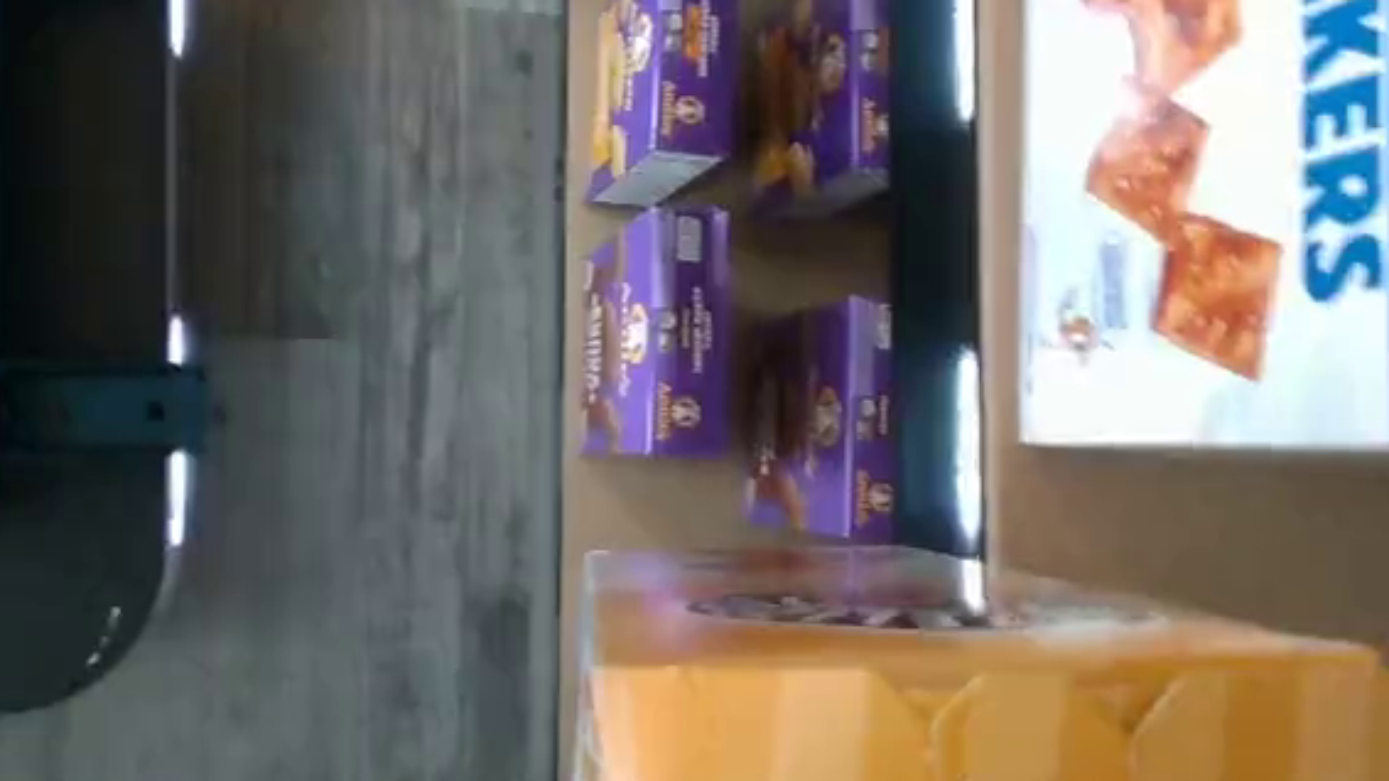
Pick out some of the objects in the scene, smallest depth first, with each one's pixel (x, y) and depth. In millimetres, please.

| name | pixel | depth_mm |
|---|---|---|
| purple snack box | [658, 295] | 820 |
| purple snack box | [833, 475] | 852 |

